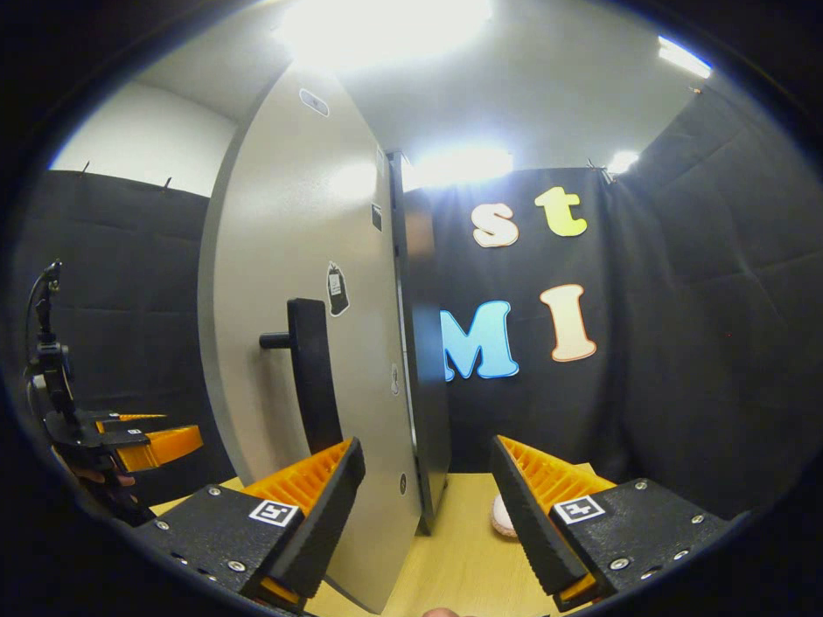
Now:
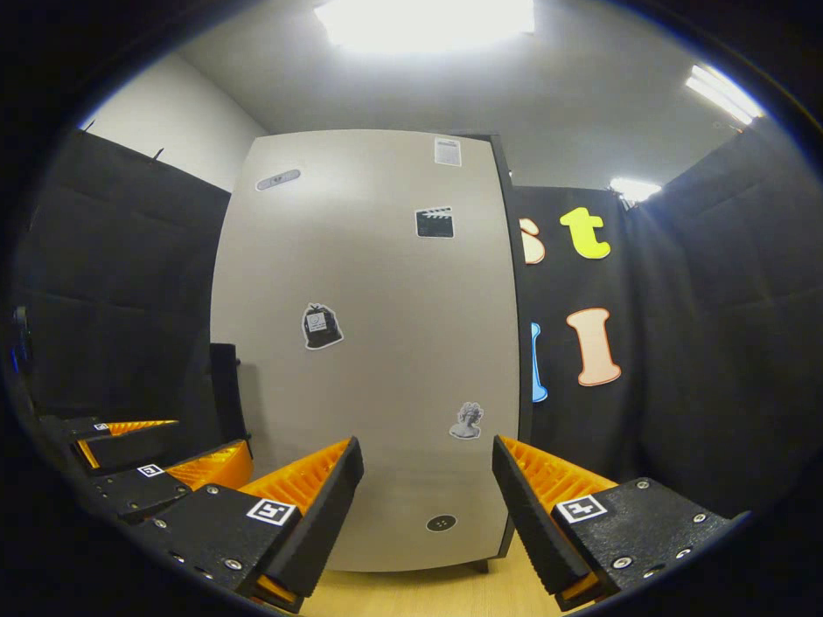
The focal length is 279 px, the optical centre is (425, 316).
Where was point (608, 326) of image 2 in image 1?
[582, 302]
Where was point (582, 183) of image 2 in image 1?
[559, 162]
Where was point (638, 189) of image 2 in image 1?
[616, 163]
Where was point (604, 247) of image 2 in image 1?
[581, 224]
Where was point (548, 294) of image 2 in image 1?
[521, 274]
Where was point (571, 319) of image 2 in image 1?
[544, 296]
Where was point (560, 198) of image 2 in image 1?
[535, 180]
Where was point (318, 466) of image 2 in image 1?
on the gripper
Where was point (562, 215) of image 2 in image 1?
[537, 196]
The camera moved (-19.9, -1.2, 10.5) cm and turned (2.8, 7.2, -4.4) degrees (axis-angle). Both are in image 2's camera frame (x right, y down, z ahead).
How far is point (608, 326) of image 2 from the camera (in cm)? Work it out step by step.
Same point in image 1: (582, 302)
Lens distortion: too large to triangulate
Depth by eye ≈ 82.8 cm
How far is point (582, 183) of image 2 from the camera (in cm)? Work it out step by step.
Same point in image 1: (559, 162)
Lens distortion: too large to triangulate
Depth by eye ≈ 118.3 cm
